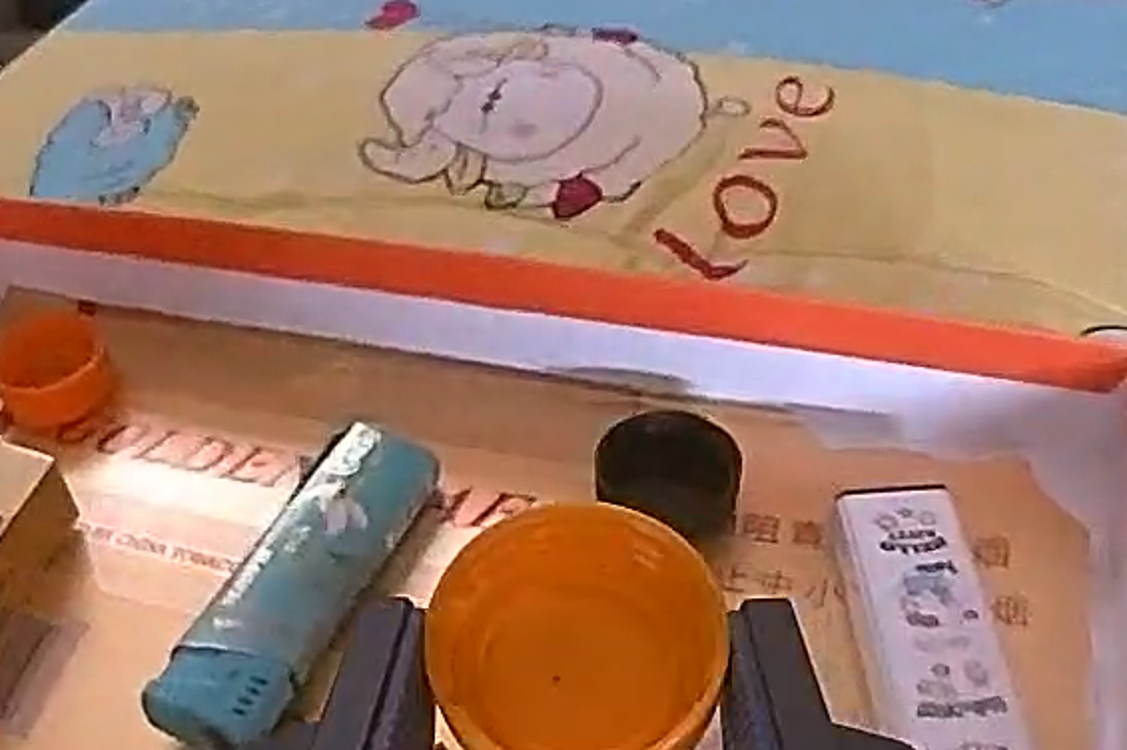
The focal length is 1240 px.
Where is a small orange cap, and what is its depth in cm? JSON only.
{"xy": [52, 364], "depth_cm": 28.6}
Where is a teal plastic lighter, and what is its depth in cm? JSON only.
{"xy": [302, 579], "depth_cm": 22.4}
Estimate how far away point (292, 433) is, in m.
0.274
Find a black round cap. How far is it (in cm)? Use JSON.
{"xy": [665, 463], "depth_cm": 25.1}
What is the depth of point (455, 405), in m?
0.278
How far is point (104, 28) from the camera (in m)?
0.460
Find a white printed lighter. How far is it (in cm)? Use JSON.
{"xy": [950, 619], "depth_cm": 21.4}
